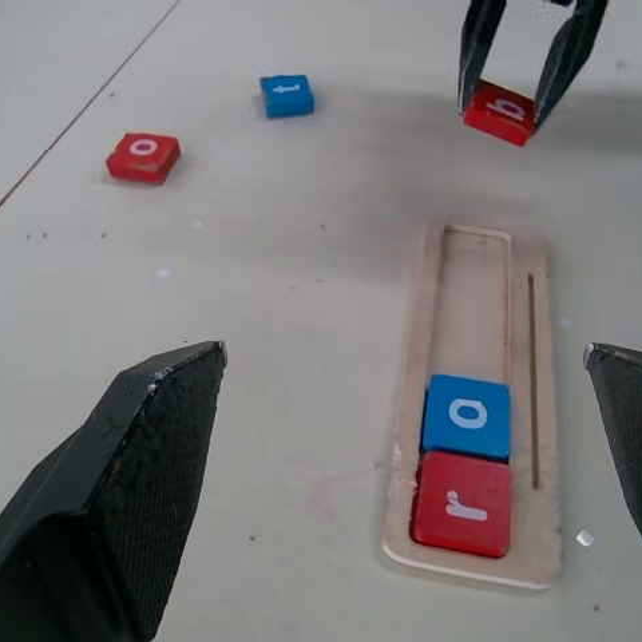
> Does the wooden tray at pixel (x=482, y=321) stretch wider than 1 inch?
Yes
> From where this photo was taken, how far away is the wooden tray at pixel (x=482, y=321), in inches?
9.0 inches.
